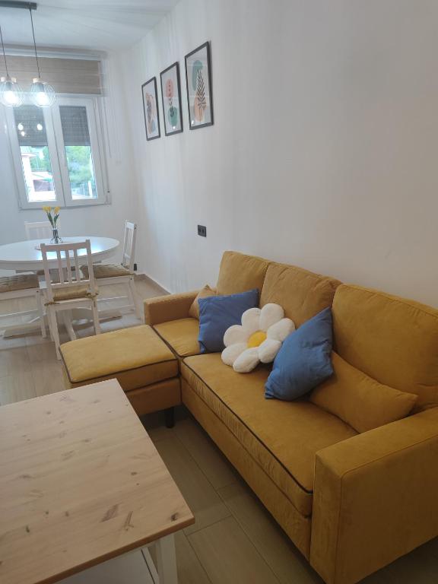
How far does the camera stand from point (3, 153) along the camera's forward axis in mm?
4680

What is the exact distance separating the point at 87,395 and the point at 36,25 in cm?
374

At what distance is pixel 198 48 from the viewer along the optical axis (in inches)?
123

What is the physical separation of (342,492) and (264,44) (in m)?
2.40

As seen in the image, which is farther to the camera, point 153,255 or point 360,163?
point 153,255

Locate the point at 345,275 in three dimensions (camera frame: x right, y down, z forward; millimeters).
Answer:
(657, -85, 2125)

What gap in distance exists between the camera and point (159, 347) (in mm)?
2377

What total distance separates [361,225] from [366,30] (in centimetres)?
84

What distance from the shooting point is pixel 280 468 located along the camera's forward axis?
4.71ft

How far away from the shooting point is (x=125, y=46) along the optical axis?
464 centimetres

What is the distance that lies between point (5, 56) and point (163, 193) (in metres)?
2.20

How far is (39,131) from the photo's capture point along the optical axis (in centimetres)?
481

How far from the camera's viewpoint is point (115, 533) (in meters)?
1.12

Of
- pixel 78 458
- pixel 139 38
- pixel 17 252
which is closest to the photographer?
pixel 78 458

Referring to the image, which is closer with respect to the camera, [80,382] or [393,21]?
[393,21]

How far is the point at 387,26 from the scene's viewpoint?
169 centimetres

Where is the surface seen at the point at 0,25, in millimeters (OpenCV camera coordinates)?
(-2019, -2462, 3785)

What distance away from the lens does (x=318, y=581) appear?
145 centimetres

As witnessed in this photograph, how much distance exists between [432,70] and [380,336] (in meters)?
1.03

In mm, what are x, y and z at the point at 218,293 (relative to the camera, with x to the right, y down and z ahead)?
(-3, 8, 2723)

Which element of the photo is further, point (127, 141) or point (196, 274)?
point (127, 141)

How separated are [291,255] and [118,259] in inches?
139

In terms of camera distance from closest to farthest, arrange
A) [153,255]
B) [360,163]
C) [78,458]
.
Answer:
[78,458] < [360,163] < [153,255]
